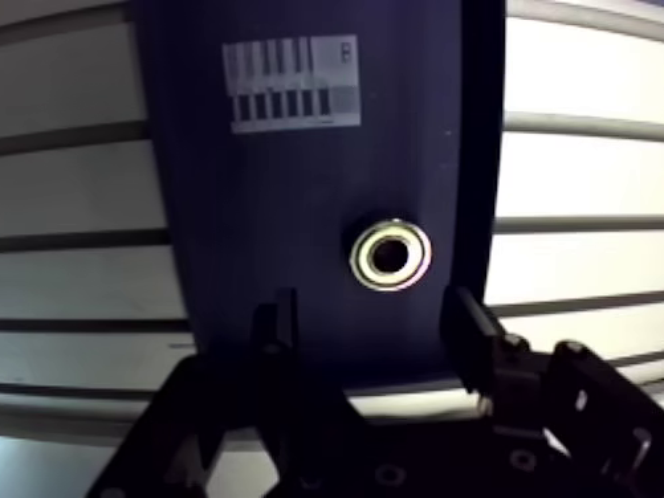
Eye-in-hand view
Along the camera's viewing axis, the point at x=599, y=90 is 7.9 in out.
The distance between the lens and the white striped label at x=293, y=82 is 7.3 in.
The depth of the bearing at x=391, y=254 is 8.7 in.
The distance from the camera to the dark blue housing block at x=252, y=199 is 8.1 in.
Between the point at x=170, y=154 and the point at x=81, y=424, the object deeper in the scene is the point at x=81, y=424.
The point at x=627, y=248 lies at roughly 9.6 in from the camera.
